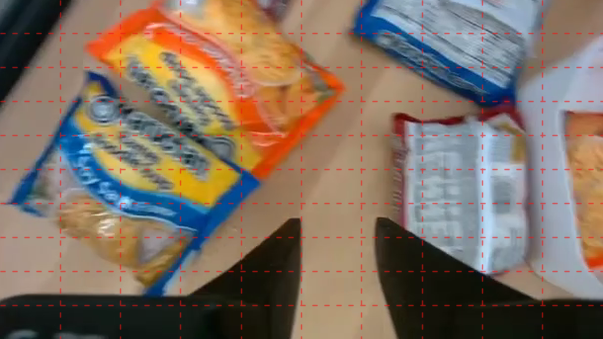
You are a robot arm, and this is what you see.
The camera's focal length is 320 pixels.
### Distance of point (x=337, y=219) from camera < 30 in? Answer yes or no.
yes

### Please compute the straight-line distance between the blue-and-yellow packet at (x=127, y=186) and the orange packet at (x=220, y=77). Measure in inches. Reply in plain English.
The distance is about 3.8 in.

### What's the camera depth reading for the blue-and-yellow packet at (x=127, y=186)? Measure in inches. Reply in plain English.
Around 8.5 in.

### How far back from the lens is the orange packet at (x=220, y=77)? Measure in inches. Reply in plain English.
It's roughly 8.7 in from the lens.

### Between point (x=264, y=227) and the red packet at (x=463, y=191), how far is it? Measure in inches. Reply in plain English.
Roughly 6.2 in in a straight line.

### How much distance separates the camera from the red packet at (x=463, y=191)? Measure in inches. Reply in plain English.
Approximately 9.3 in.

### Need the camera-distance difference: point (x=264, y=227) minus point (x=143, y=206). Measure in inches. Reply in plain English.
Roughly 2.1 in farther from the camera.

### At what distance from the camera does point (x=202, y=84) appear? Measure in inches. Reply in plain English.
Depth: 8.7 in.

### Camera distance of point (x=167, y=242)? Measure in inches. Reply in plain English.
Looks like 8.5 in.

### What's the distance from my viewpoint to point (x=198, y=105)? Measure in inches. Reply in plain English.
I'd say 8.8 in.

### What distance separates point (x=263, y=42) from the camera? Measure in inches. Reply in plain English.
Approximately 8.8 in.

